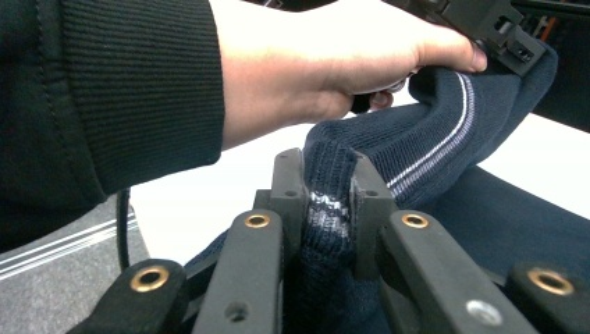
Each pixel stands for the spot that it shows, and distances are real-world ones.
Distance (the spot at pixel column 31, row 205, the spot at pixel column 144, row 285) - 8.0 cm
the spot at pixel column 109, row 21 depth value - 9.9 cm
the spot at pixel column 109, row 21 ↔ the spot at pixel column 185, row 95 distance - 3.3 cm
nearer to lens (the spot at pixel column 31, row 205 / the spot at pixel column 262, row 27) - The spot at pixel column 31, row 205
